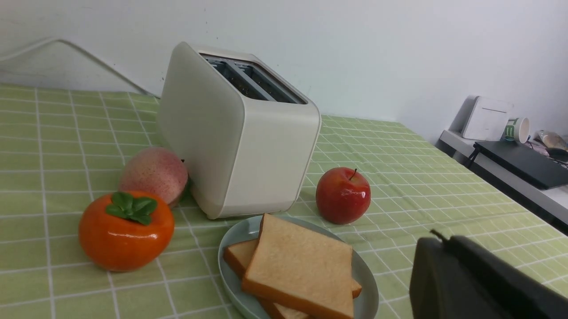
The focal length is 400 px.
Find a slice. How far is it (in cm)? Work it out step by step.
Position in the image: (298, 270)
Edges: (254, 252), (351, 286)
Size in the image = √((351 − 254)² + (286 − 252)²) = 103 px
Physical size ≈ 10.8 cm
Depth = focal length × physical size / size in the image = 400 × 10.8 / 103 = 41.9 cm
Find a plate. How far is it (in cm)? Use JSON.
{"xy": [243, 231], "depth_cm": 48.1}
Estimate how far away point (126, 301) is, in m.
0.36
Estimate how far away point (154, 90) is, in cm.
77.7
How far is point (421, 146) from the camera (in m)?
1.04
